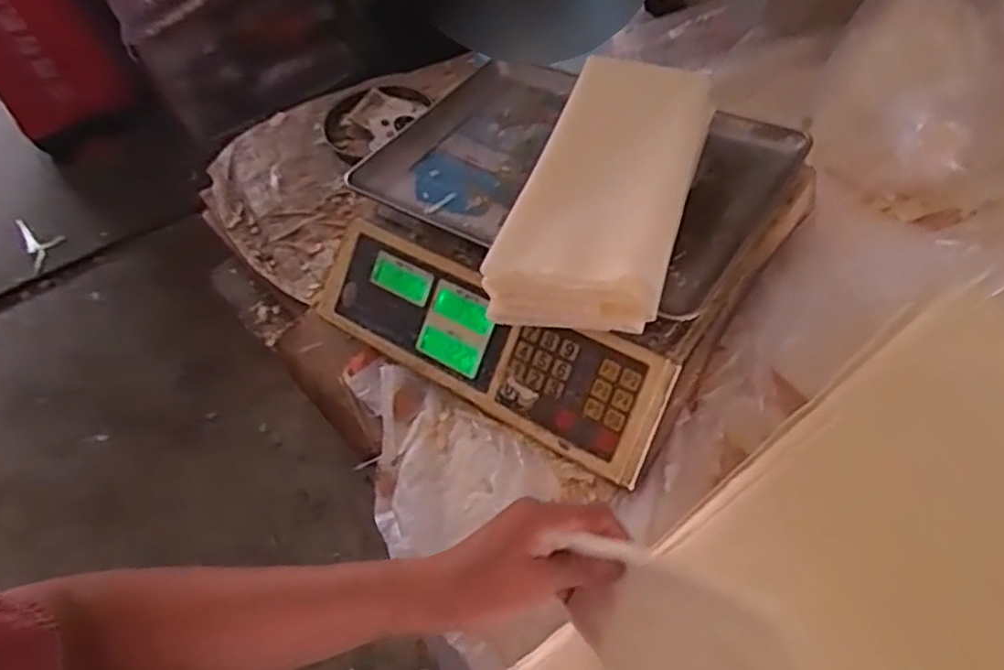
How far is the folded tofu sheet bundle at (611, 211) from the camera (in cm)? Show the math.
Edges: (632, 60), (559, 327)
Physical size ≈ 20.3 cm
Apparent size = √((632 - 559)² + (327 - 60)²) = 277 px
Focal length ≈ 680 px
Depth = focal length × physical size / apparent size = 680 × 20.3 / 277 = 49.8 cm
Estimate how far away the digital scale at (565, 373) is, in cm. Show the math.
Edges: (347, 172), (698, 374)
Physical size ≈ 35.2 cm
Apparent size = √((698 - 347)² + (374 - 172)²) = 405 px
Depth = focal length × physical size / apparent size = 680 × 35.2 / 405 = 59.1 cm
